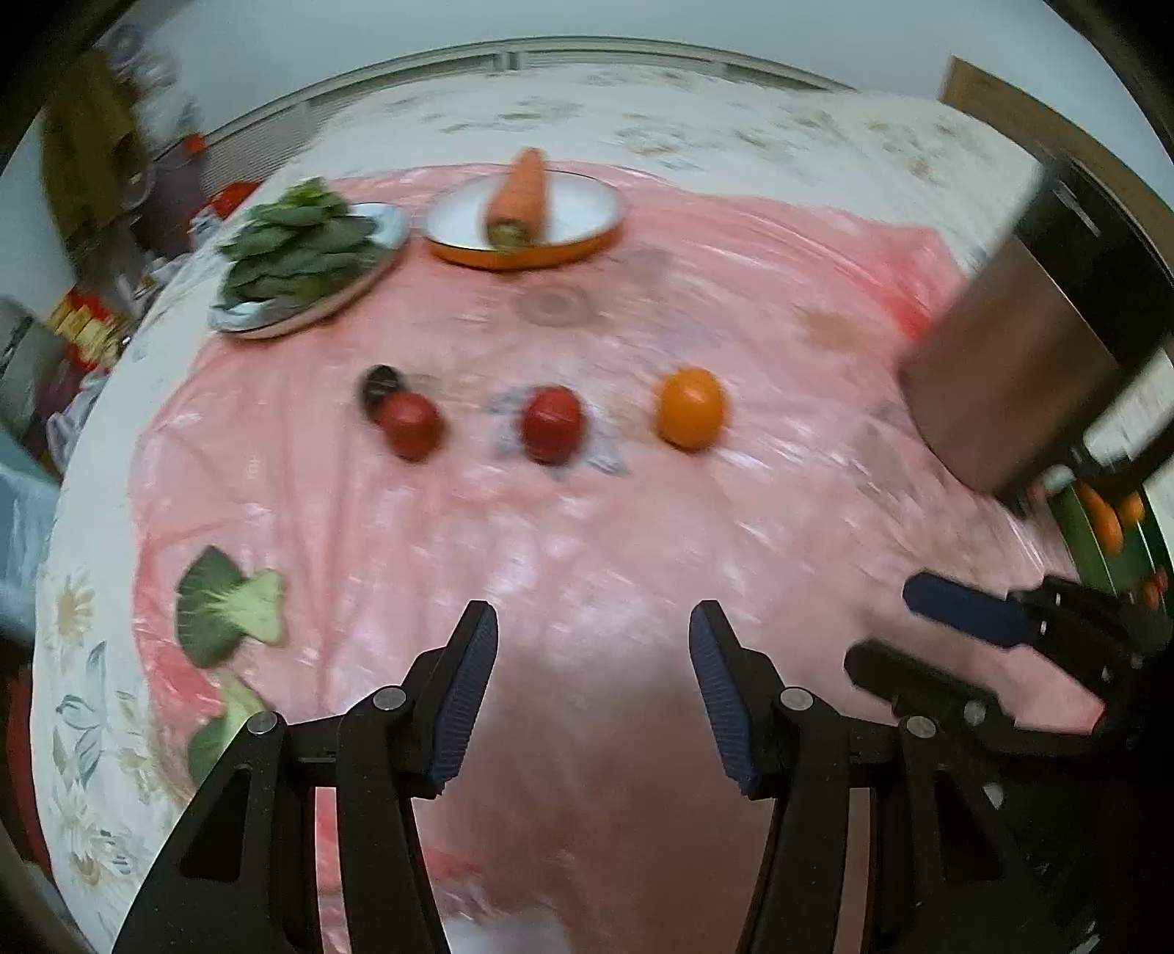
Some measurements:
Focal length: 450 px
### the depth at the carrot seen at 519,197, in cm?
~27.2 centimeters

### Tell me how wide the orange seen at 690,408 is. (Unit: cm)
~3.7 centimeters

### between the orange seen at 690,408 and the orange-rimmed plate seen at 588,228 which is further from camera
the orange-rimmed plate

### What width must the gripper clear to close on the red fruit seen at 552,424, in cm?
~3.4 centimeters

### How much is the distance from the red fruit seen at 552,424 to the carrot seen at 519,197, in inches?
~7.8 inches

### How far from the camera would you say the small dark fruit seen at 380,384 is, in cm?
~21.0 centimeters

